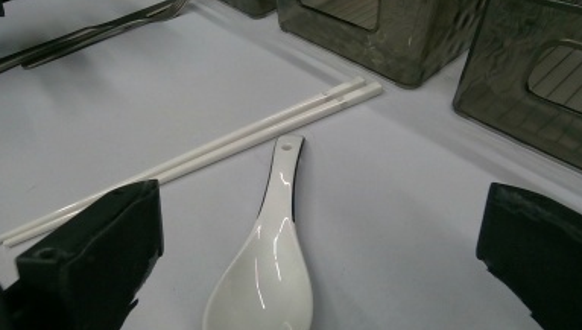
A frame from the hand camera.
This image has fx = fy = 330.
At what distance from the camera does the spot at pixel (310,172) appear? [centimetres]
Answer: 19.3 centimeters
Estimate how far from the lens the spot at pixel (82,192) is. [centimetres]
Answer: 20.1 centimeters
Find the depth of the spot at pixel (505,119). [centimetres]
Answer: 19.0 centimeters
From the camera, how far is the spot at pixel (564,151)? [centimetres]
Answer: 17.5 centimeters
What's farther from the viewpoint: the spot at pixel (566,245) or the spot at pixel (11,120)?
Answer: The spot at pixel (11,120)
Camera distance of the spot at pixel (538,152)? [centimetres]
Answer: 18.4 centimeters
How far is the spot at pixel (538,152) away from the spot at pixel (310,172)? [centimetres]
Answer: 12.7 centimeters
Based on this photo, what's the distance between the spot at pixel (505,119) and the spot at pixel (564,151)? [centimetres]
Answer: 3.2 centimeters
